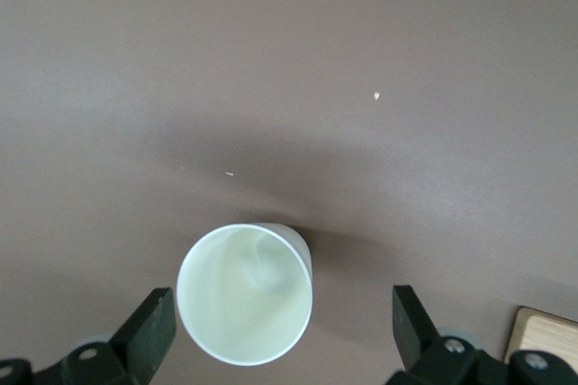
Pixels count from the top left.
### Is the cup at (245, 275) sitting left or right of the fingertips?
Looks like left.

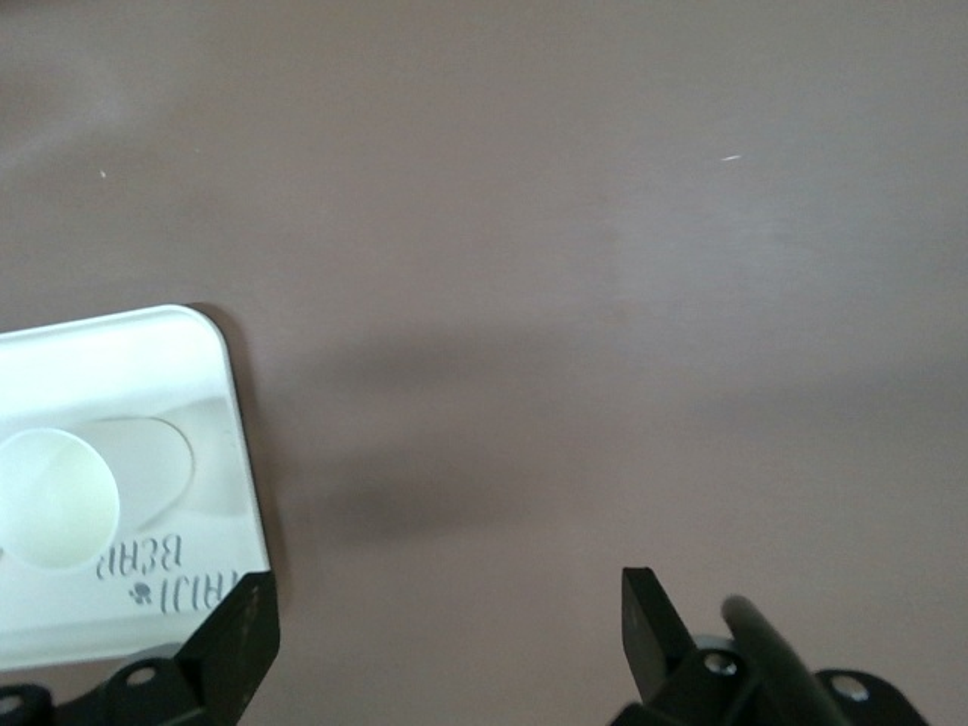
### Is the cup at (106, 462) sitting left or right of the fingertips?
Looks like left.

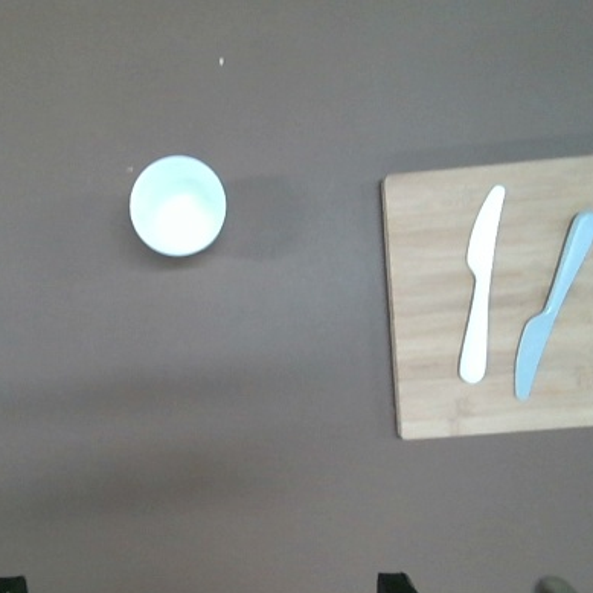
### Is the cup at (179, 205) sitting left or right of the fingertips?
Looks like left.

